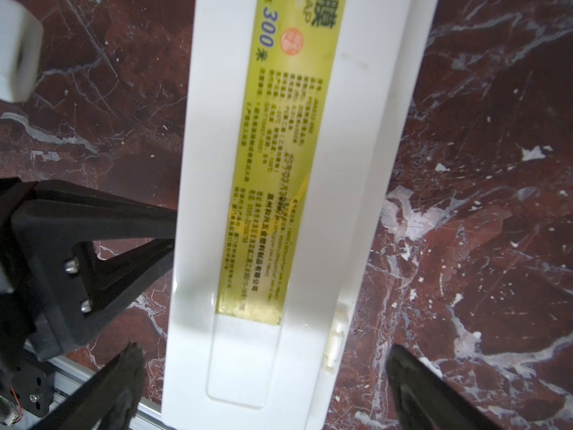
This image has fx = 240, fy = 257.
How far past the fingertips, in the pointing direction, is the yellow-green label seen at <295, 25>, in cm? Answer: 3.8 cm
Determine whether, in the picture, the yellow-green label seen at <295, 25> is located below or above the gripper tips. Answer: above
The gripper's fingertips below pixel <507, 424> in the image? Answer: no
